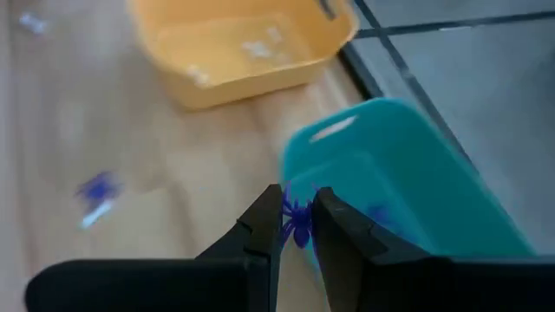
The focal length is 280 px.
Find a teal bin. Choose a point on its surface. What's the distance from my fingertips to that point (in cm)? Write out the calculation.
Where the fingertips would meet: at (302, 201), depth ≈ 10.9 cm
Teal bin: at (375, 152), depth ≈ 29.5 cm
Forward = object depth - fingertip depth = 29.5 - 10.9 = 18.6 cm
Right of the fingertips ≈ 9.5 cm
Down from the fingertips ≈ -1.9 cm
Distance = √(forward² + right² + down²) = √(18.6² + 9.5² + (-1.9)²) = 21.0 cm
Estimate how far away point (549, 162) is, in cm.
148.4
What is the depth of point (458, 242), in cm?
25.2
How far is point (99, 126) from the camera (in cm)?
26.4
